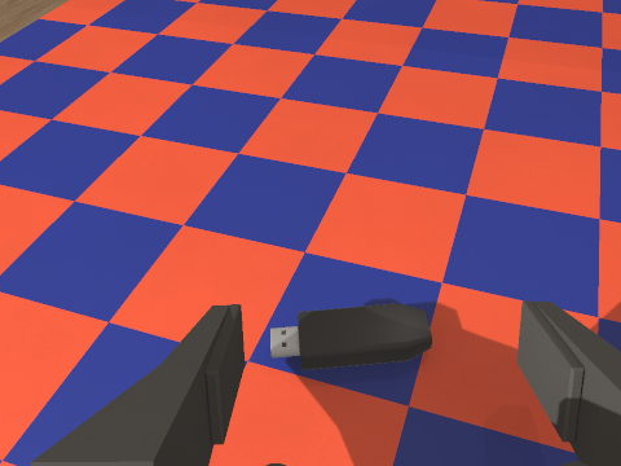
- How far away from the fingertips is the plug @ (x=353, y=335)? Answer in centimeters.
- 1.2 cm.
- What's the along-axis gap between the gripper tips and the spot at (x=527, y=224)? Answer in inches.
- 2.1 in.
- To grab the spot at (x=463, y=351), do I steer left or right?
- Right.
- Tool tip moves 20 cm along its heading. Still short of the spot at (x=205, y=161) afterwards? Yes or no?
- No.
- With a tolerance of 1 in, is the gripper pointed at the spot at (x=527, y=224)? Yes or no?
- No.
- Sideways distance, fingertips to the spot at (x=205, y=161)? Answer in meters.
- Left: 0.055 m.
